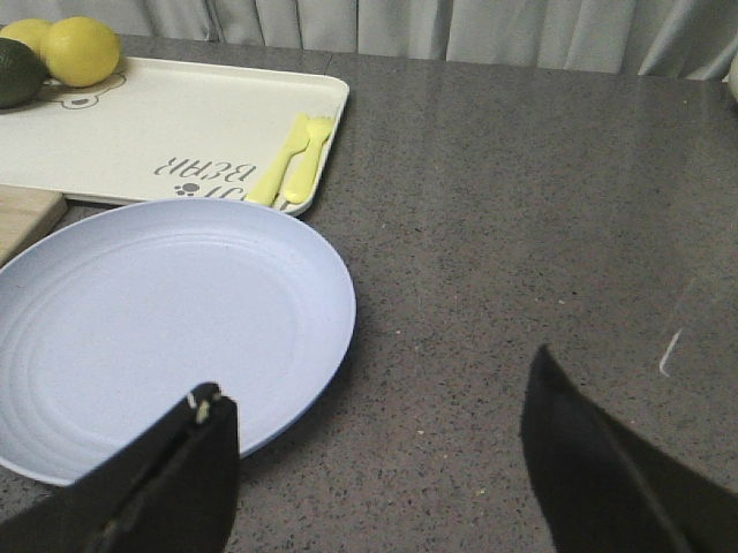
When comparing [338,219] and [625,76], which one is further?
[625,76]

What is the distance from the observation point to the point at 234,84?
2.077ft

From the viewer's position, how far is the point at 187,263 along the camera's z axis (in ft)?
1.33

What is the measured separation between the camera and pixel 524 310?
1.274ft

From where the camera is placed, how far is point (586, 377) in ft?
1.14

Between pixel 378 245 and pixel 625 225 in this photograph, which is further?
pixel 625 225

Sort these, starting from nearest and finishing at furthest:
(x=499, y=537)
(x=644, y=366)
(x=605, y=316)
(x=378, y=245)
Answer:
1. (x=499, y=537)
2. (x=644, y=366)
3. (x=605, y=316)
4. (x=378, y=245)

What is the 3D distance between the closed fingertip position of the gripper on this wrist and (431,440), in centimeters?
20.8

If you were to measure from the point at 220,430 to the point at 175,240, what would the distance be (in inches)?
13.16

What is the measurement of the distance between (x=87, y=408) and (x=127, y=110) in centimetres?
36.1

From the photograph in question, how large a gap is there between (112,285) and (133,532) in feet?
1.14

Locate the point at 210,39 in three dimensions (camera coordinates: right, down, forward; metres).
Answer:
(-0.200, -0.289, 0.740)

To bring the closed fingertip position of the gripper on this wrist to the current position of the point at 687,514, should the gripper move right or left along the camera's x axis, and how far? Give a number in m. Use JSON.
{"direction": "right", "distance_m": 0.034}

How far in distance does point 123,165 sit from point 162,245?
0.441 ft

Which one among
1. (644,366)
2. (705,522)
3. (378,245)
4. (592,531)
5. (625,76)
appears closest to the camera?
(705,522)

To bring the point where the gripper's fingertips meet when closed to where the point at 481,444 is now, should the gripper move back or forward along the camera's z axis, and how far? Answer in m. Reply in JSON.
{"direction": "forward", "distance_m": 0.194}

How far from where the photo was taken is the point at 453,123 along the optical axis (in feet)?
1.93

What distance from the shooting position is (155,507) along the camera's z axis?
0.257 feet

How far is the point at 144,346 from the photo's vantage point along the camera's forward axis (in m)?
0.35

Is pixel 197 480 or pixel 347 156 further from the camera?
pixel 347 156

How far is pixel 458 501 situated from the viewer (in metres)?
0.28

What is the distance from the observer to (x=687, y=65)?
0.70 meters

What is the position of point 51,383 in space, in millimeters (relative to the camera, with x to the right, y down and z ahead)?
(-183, 70, 334)

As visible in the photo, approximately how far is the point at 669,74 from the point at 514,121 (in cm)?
25.4

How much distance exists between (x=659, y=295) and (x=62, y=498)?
0.41 m

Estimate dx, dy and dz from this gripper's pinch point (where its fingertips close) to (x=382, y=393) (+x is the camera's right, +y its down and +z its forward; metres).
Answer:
(0.007, 0.045, 0.217)

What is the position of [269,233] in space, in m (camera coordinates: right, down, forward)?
(-0.070, -0.022, 0.411)
